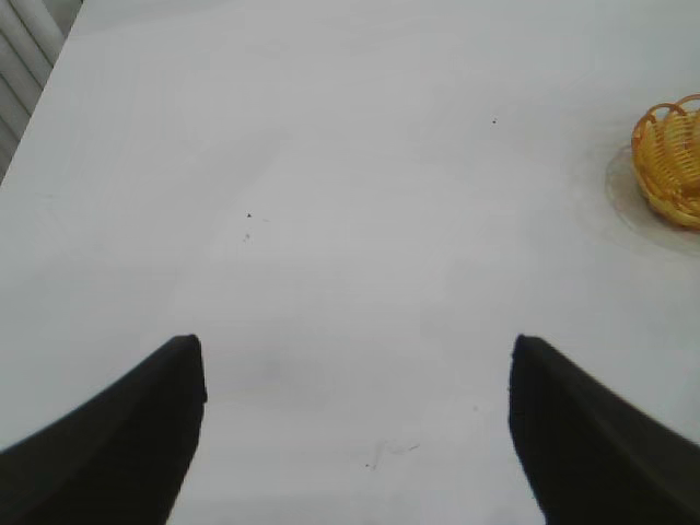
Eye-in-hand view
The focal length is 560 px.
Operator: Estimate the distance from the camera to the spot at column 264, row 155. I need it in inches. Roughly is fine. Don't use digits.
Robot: eighteen inches
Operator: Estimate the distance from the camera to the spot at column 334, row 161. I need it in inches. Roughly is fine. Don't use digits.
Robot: eighteen inches
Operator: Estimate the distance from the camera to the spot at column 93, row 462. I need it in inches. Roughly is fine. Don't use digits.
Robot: three inches
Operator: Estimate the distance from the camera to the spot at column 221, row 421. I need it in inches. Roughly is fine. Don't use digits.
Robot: thirteen inches
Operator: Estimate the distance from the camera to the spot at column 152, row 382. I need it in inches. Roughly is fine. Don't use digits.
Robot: four inches
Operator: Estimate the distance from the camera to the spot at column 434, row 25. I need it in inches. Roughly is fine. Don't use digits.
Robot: twenty-two inches
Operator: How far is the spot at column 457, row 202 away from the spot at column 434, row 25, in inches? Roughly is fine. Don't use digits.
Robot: nine inches
